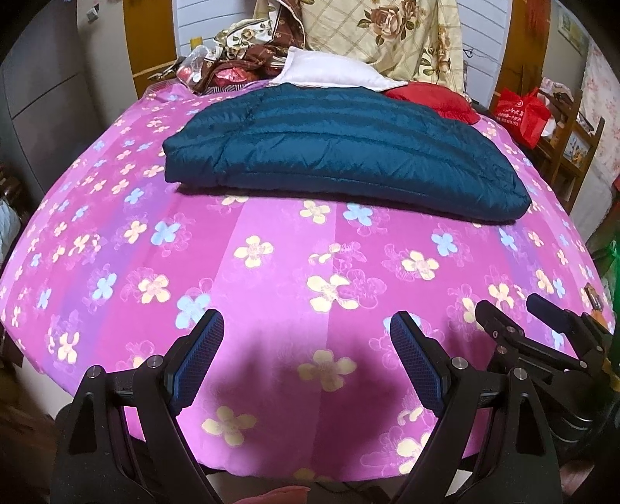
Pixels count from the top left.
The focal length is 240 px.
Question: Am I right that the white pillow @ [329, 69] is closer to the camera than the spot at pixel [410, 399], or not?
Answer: No.

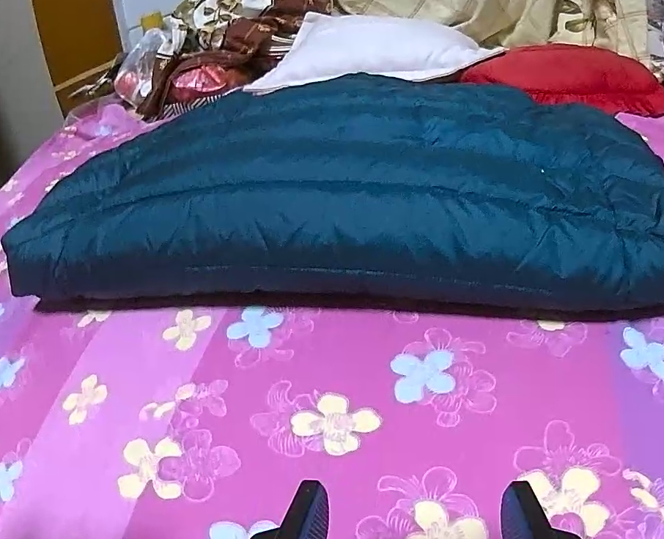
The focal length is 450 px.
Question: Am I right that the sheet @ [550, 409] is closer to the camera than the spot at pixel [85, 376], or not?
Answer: Yes.

